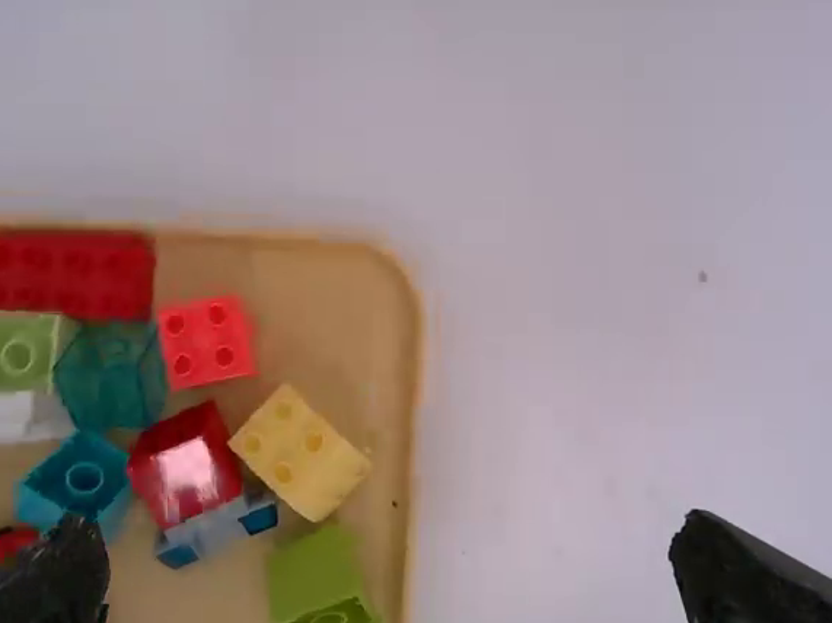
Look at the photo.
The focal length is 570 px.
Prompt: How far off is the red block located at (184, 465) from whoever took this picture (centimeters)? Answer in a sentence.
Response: From the viewpoint of this photo, the red block located at (184, 465) is 20.9 centimeters away.

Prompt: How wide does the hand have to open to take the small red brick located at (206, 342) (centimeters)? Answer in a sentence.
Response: The small red brick located at (206, 342) is approximately 3.5 centimeters in width.

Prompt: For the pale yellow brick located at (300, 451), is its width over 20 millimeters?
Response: Yes.

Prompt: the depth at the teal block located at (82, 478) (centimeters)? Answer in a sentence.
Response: Along the camera's viewing axis, the teal block located at (82, 478) is 21.3 centimeters out.

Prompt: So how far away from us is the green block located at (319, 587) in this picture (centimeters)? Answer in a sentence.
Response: From where the picture was taken, the green block located at (319, 587) is about 20.3 centimeters away.

